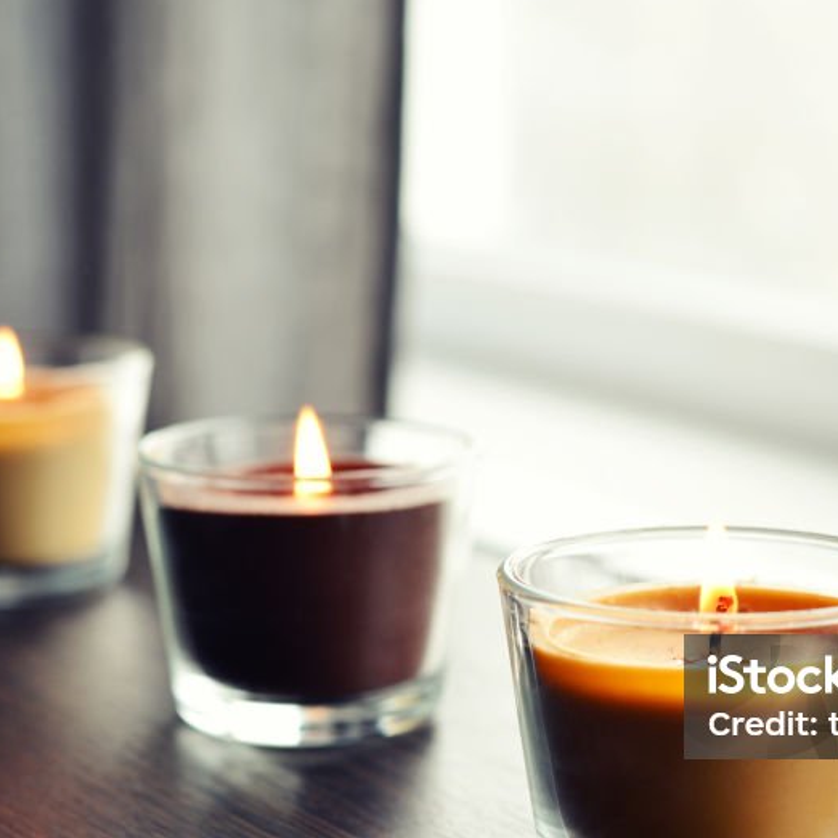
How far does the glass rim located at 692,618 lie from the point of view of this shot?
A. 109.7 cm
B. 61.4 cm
B
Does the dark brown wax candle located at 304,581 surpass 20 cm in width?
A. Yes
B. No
B
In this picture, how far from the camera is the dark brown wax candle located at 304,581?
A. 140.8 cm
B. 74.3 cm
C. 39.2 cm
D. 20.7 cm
B
